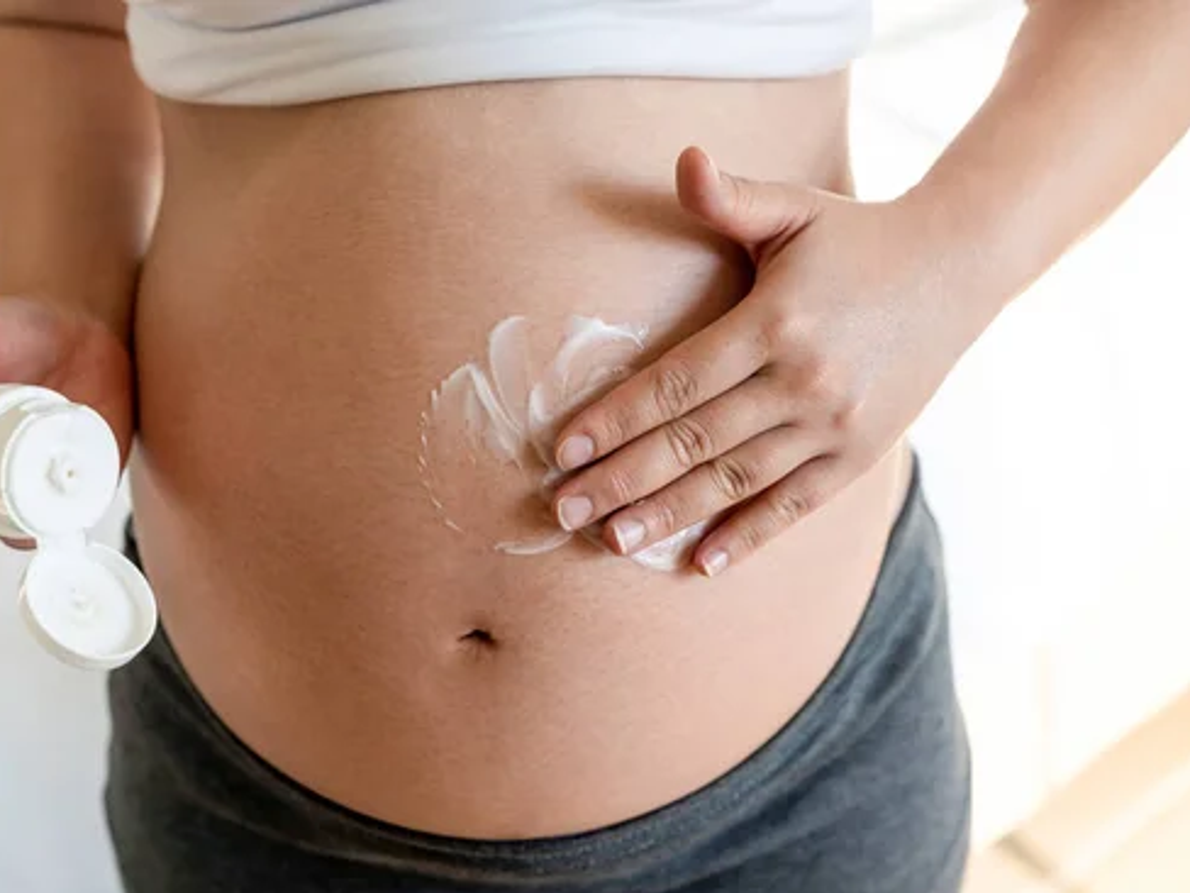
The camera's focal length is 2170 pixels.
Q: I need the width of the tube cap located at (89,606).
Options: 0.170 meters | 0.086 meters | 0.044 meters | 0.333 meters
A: 0.044 meters
